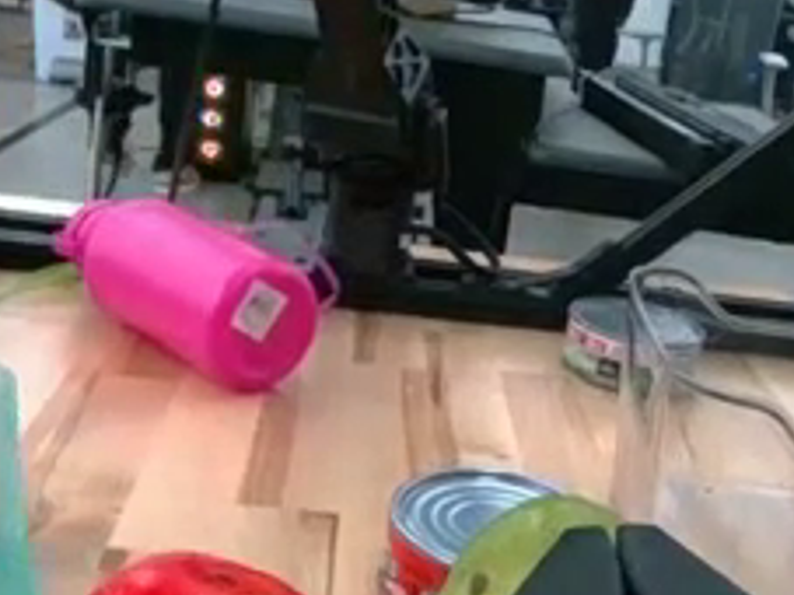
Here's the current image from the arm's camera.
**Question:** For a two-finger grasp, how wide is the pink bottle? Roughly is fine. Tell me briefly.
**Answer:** Probably around 7 centimeters.

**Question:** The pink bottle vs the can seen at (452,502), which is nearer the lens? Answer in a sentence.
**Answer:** The closer one is the can.

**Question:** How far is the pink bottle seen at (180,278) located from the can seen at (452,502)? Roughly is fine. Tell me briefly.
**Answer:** Approximately 23 centimeters.

